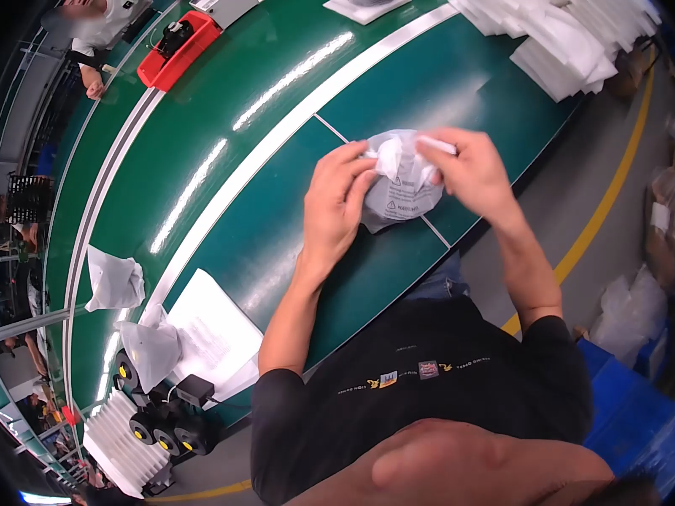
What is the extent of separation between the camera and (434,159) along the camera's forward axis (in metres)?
0.262

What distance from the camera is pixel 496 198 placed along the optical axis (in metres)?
0.233

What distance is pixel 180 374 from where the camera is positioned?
54.0cm

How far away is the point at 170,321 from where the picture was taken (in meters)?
0.536

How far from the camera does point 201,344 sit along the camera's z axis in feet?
1.712

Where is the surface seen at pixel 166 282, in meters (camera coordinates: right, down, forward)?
(-0.417, 0.069, 0.527)

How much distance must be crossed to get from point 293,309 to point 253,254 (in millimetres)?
183

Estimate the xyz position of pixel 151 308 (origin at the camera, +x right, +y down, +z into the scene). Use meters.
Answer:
(-0.484, 0.139, 0.536)

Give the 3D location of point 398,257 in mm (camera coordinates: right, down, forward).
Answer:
(104, 8, 438)

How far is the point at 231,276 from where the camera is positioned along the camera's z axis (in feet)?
1.617

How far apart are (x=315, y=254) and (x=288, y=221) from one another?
6.87 inches

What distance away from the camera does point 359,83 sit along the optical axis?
425mm

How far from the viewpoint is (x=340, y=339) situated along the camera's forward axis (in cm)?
45.4

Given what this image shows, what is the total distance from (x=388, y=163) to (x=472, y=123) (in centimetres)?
37.1

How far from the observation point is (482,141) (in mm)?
219
